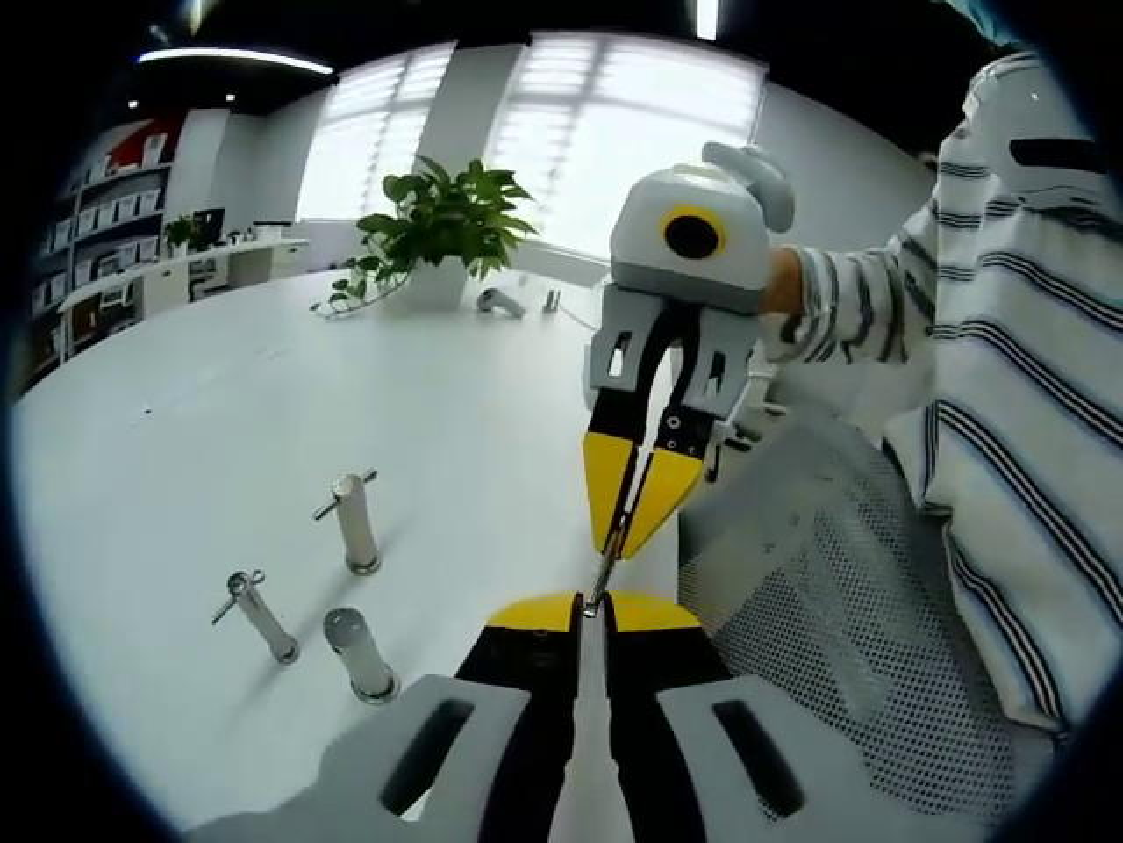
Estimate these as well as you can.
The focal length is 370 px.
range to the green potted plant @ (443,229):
65 cm
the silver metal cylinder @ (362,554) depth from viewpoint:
18 cm
